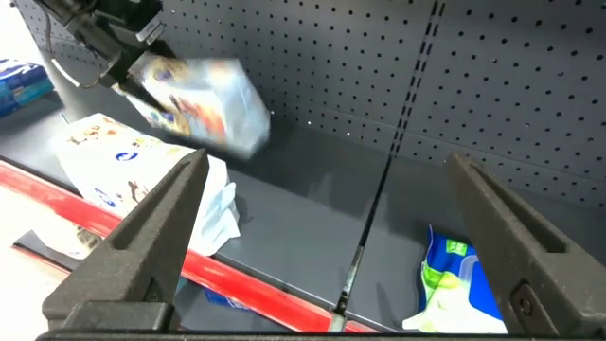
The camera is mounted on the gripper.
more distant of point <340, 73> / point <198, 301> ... Point <198, 301>.
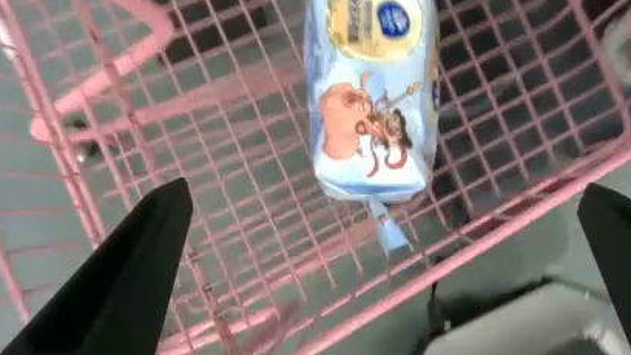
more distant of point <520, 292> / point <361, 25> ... Point <520, 292>.
